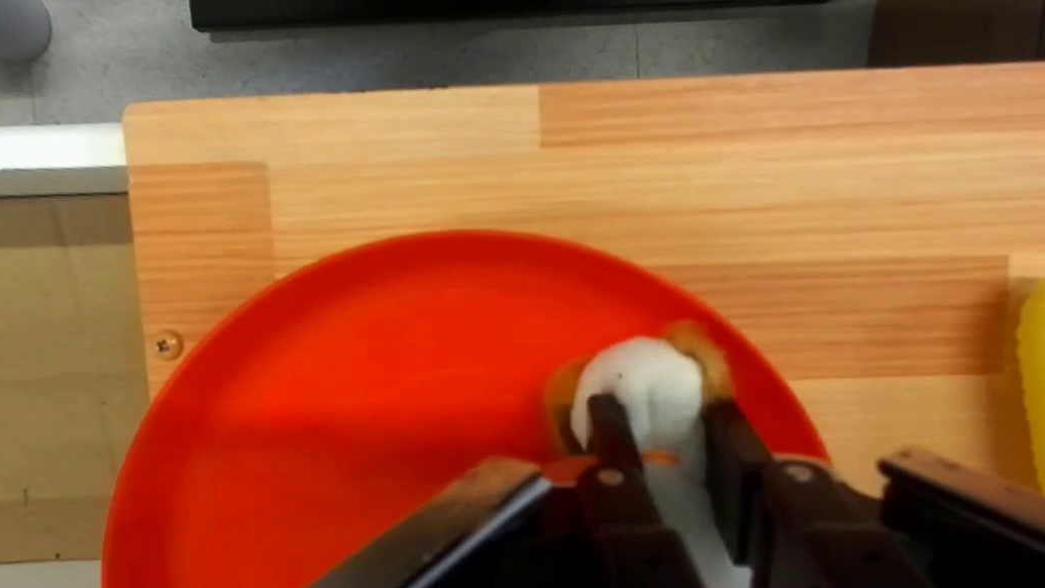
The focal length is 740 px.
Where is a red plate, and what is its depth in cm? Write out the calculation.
Pixel: (363, 382)
Edges: (103, 560), (701, 303)
Size in the image = √((701 − 103)² + (560 − 303)²) = 651 px
Real size ≈ 16.0 cm
Depth = focal length × real size / size in the image = 740 × 16.0 / 651 = 18.2 cm
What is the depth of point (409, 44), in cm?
79.6
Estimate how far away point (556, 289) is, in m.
0.19
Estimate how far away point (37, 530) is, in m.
0.32
